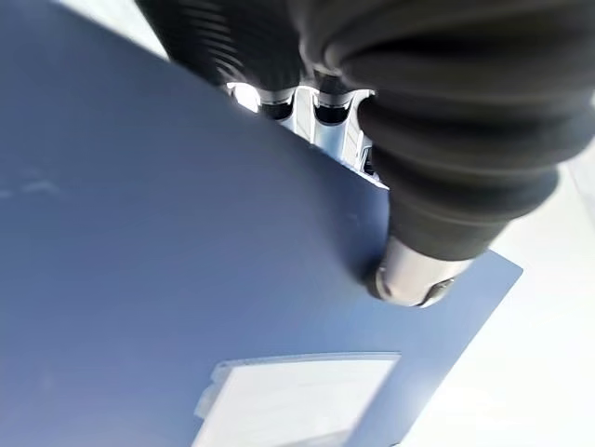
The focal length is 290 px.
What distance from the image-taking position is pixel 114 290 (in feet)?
0.237

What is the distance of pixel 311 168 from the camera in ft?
0.282

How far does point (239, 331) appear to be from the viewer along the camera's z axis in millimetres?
98

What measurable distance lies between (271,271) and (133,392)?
5.3 centimetres

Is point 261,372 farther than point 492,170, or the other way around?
point 261,372

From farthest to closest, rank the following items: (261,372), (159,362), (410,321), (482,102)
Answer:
(410,321) > (261,372) > (159,362) > (482,102)

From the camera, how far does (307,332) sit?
0.114 m

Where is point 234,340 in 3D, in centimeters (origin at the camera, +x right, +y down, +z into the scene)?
(-2.3, 3.4, 9.8)

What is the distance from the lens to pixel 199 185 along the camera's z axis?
2.83 inches

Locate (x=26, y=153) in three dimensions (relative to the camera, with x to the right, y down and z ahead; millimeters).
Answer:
(-53, -17, 56)

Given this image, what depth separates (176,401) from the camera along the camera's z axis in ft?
0.310

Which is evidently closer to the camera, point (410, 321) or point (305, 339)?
point (305, 339)

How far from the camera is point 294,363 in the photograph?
117 millimetres

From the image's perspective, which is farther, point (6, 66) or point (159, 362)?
point (159, 362)

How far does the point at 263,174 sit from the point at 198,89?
0.080ft

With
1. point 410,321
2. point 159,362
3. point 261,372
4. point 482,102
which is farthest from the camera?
point 410,321

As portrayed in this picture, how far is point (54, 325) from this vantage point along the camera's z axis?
68 millimetres

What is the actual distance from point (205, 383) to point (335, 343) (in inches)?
2.07

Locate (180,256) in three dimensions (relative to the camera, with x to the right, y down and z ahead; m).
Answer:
(-0.032, 0.004, 0.077)

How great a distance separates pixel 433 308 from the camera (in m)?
0.155

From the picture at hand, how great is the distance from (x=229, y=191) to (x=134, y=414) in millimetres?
74

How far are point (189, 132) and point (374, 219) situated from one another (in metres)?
0.067

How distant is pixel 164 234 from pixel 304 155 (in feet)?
0.141
